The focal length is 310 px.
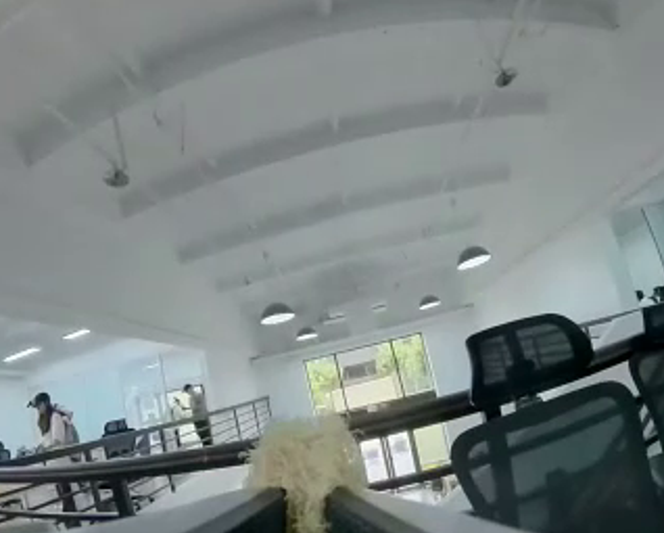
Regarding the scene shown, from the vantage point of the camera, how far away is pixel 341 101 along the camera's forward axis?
309.4 cm

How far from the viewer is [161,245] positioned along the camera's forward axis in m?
4.315

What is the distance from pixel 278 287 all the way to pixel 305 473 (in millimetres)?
6193

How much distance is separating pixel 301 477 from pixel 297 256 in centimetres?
551.4

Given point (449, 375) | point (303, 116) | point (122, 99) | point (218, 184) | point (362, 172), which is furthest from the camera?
point (449, 375)

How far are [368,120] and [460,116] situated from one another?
3.464 feet

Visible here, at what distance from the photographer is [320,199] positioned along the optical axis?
4501 mm

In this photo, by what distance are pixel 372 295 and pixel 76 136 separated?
18.663 ft

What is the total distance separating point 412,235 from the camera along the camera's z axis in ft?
18.259

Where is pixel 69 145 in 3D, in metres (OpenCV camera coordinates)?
(-2.270, -1.189, 2.228)

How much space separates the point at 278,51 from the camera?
2381 millimetres

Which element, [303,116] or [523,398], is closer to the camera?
[523,398]

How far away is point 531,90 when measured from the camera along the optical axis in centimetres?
320.3

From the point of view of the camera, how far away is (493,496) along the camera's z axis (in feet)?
1.720

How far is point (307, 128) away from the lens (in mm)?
3326

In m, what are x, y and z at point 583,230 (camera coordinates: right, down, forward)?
(3.108, -0.550, 3.416)

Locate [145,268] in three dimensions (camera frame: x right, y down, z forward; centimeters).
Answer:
(-254.4, -4.4, 387.1)

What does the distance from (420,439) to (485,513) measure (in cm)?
682.2

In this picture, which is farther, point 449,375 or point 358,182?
point 449,375

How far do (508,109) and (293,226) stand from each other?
10.386 feet

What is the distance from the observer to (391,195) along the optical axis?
4596 millimetres

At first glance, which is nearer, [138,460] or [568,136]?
[138,460]

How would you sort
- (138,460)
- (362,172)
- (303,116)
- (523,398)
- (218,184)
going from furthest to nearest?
1. (362,172)
2. (218,184)
3. (303,116)
4. (138,460)
5. (523,398)
